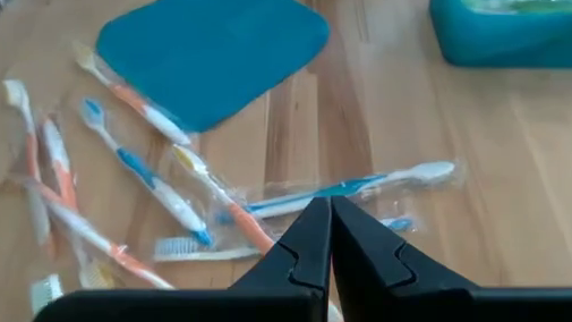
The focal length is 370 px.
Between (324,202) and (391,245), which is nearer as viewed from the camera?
(391,245)

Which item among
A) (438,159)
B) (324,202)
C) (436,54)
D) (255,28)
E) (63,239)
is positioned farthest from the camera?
(255,28)

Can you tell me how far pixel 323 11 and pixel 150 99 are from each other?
207mm

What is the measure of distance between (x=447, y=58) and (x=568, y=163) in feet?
0.457

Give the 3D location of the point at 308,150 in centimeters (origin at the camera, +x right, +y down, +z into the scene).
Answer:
(1.9, -0.9, 30.7)

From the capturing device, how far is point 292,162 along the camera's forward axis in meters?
0.301

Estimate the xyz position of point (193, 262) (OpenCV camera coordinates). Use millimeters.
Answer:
(-64, 70, 260)

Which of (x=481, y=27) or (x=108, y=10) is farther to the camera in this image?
(x=108, y=10)

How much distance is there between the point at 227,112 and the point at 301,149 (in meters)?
0.076

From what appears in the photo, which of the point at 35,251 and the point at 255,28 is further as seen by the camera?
the point at 255,28

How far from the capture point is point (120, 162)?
0.306 meters

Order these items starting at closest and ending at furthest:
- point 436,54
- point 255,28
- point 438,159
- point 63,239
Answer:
point 63,239 → point 438,159 → point 436,54 → point 255,28

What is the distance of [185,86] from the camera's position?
345mm

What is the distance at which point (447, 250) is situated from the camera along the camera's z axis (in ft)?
0.852

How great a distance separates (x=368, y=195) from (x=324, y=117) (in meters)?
0.082

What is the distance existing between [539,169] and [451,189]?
0.078 m

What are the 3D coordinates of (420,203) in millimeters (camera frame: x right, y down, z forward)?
(103, 32, 279)

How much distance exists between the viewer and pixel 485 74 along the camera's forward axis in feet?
1.129

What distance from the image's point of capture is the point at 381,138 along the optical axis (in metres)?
0.310

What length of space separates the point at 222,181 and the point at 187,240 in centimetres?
5.4

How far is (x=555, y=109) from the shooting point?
0.320m

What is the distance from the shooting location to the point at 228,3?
408mm

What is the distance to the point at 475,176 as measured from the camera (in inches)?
11.35
